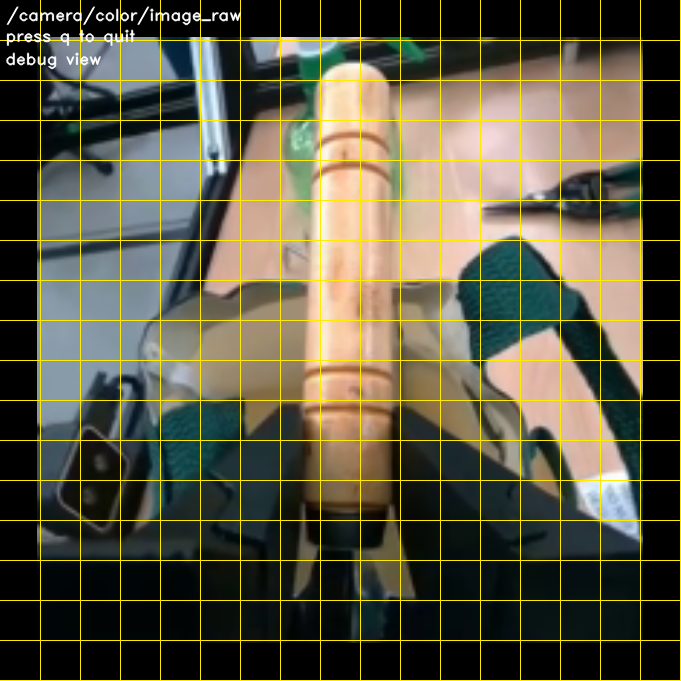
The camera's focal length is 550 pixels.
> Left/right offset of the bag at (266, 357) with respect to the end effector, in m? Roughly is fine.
left: 0.02 meters
